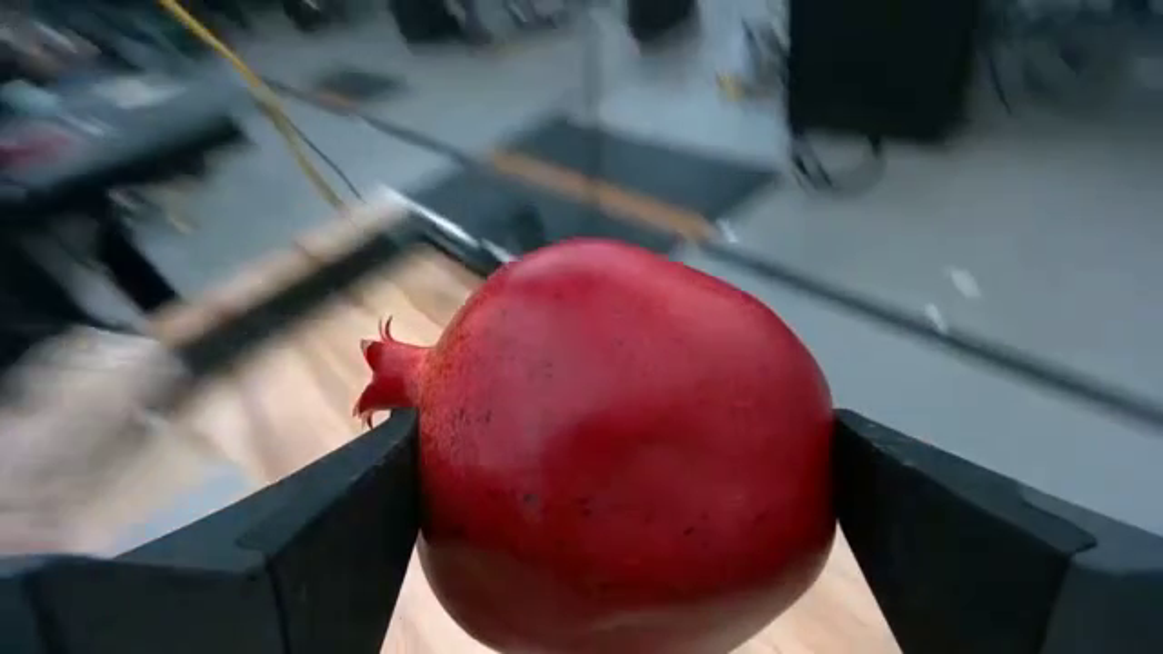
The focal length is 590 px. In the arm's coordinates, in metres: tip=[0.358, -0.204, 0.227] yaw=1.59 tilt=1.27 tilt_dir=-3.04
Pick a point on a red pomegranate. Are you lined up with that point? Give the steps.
Red pomegranate: at (618, 445)
Where the gripper would land if lowered vertically: (636, 431)
Offset right in the picture ≈ -0.001 m
Offset up in the picture ≈ -0.019 m
Picture right, in the arm's axes = (cos(yaw), sin(yaw)) = (cos(1.59), sin(1.59)) = (-0.019, 1.000)
Picture up, in the arm's axes = (-sin(yaw), cos(yaw)) = (-1.000, -0.019)
Move = offset right * picture right + offset up * picture up = -0.001 * (-0.019, 1.000) + (-0.019) * (-1.000, -0.019) = (0.019, -0.001) m
Target = tip + move = (0.358, -0.204) + (0.019, -0.001) = (0.377, -0.205) m
Distance to move = sqrt(0.019^2 + (-0.001)^2) = 0.019 m
Lined up (within 0.02 m)? 0.019 < 0.02, so yes
